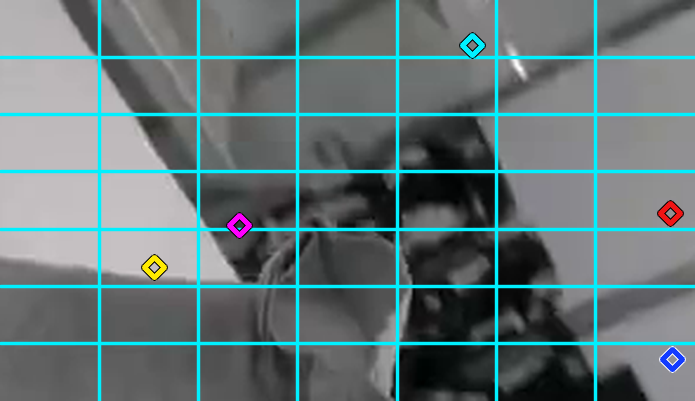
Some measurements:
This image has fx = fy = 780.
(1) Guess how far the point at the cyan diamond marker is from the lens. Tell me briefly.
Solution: I'd estimate 1.00 metres.
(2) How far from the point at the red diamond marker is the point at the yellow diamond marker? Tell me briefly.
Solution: 1.67 metres
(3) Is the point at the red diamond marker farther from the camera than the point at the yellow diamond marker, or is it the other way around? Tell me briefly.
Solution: The point at the red diamond marker is the farther one.
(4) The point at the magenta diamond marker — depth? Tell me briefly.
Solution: Estimated at 0.93 metres.
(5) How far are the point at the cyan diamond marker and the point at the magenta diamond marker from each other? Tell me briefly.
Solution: Just about 0.37 metres.
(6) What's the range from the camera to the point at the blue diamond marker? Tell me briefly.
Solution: Close to 2.16 metres.
